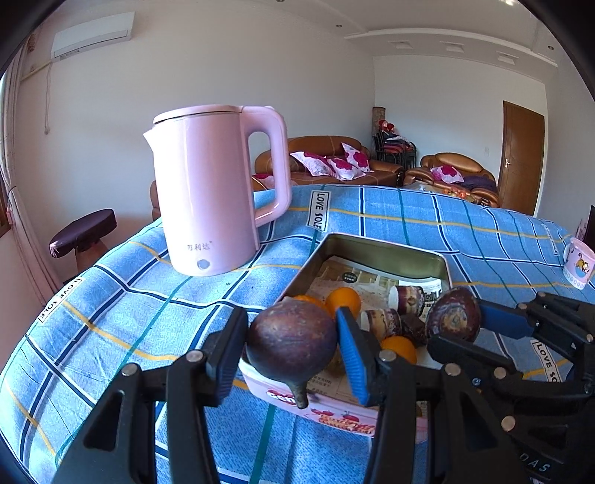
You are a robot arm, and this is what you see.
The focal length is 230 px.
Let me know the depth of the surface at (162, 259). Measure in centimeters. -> 30.9 centimeters
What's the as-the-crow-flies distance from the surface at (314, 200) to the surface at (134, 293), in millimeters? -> 327 millimeters
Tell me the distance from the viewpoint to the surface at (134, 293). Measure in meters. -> 0.235 meters
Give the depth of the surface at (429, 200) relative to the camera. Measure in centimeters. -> 38.0 centimeters
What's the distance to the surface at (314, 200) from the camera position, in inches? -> 15.8 inches
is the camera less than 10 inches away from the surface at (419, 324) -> yes
